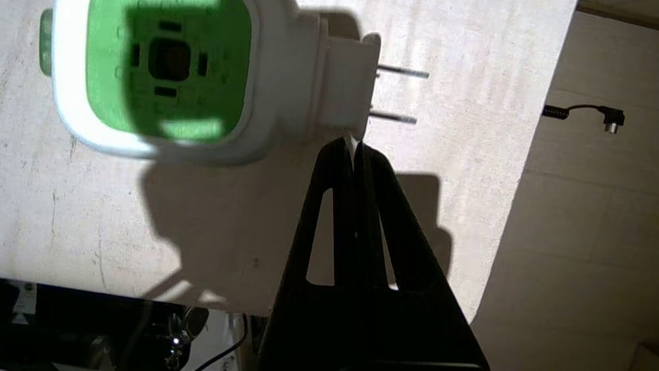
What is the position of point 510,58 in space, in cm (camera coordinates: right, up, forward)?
(7.9, 5.6, 18.9)

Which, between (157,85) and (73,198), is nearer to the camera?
(157,85)

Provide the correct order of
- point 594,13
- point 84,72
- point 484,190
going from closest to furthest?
1. point 84,72
2. point 484,190
3. point 594,13

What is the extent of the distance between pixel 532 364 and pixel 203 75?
1299mm

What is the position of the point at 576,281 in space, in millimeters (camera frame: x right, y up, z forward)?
(623, -241, 1111)

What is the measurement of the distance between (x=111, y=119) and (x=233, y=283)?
11.8 centimetres

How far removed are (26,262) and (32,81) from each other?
78 millimetres

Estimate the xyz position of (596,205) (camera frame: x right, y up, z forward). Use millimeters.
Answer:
(649, -47, 1066)

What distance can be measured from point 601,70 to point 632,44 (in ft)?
0.280

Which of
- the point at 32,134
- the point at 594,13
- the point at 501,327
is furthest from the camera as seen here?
the point at 501,327

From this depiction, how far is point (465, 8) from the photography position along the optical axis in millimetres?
181

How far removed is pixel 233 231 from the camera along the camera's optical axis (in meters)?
0.190

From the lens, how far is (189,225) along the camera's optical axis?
0.186 m

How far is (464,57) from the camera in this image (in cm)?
18.6

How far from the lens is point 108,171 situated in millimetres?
175

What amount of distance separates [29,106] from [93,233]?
58 mm

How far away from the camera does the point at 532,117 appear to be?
19.7cm

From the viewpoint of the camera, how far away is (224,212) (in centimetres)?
18.7

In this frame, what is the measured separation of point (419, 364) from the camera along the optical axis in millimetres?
70

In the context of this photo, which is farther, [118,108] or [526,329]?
[526,329]

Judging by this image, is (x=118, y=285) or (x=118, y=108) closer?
(x=118, y=108)

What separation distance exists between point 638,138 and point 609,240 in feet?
0.848

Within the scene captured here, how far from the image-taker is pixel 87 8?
0.285ft
